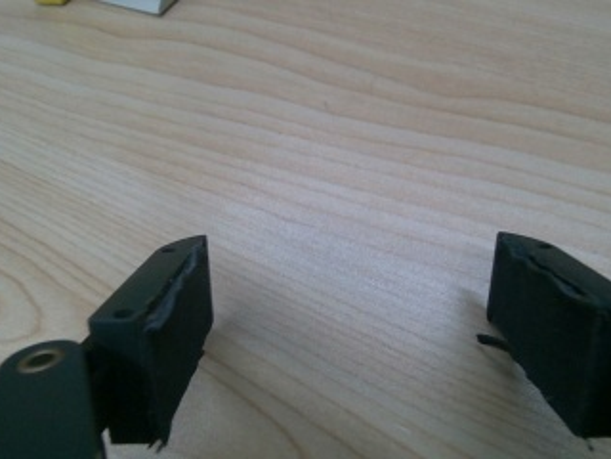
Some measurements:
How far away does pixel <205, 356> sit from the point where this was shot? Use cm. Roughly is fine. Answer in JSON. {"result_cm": 10}
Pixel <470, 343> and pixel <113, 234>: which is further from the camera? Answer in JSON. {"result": "pixel <113, 234>"}
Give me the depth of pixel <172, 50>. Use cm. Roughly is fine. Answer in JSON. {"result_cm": 17}
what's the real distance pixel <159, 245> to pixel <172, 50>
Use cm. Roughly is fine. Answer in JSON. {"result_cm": 9}
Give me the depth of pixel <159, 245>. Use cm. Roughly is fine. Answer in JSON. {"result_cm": 12}
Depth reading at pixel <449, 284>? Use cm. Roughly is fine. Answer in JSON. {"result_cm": 11}
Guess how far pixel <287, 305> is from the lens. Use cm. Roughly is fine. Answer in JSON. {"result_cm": 11}
